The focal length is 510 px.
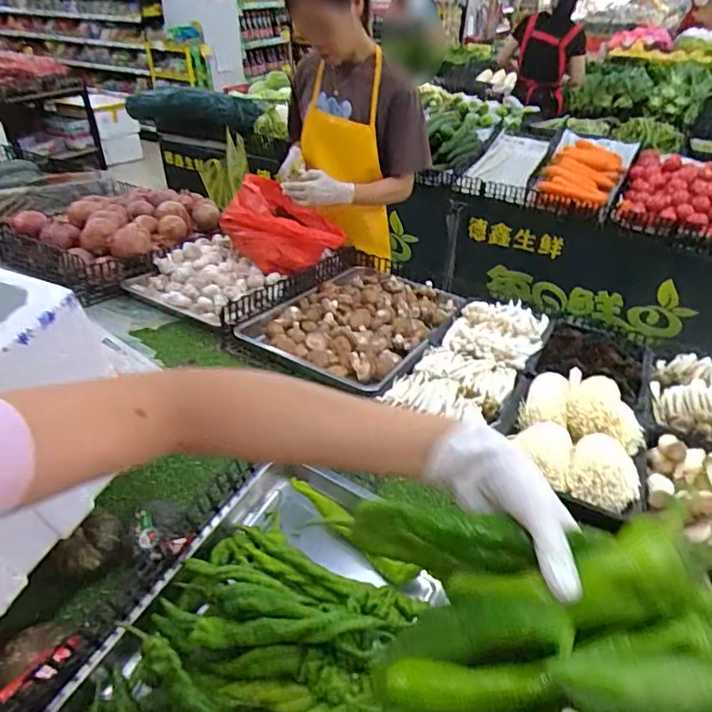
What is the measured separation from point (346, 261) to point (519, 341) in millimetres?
588

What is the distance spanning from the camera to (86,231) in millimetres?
1292

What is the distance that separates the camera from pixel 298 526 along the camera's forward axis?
2.748 feet

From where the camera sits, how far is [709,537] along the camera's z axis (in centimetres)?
78.2

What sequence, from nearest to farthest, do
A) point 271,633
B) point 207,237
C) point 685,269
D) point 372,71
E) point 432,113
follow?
point 271,633, point 372,71, point 207,237, point 685,269, point 432,113

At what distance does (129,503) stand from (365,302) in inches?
29.47

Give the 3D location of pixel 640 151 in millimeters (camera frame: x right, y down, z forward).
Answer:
(1074, -774, 1933)

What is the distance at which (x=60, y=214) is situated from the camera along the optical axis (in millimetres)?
1296

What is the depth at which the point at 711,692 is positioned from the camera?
0.878ft

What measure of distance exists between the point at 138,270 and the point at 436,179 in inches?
48.08

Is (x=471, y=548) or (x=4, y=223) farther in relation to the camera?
(x=4, y=223)

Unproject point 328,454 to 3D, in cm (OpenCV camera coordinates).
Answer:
(-2.0, 7.3, 37.6)

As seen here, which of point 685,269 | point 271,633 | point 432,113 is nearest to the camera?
point 271,633

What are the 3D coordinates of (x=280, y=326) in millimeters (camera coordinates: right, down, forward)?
(-178, -70, 1206)

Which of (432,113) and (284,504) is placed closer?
(284,504)

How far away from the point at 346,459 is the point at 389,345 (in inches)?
32.88

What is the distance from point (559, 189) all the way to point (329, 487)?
1453 mm

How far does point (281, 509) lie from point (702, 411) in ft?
2.607

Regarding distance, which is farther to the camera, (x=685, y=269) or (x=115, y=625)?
(x=685, y=269)

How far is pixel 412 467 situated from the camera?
379 millimetres

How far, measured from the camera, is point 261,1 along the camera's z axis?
234.0 centimetres

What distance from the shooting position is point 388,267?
1.563 m

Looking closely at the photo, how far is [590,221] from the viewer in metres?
1.795
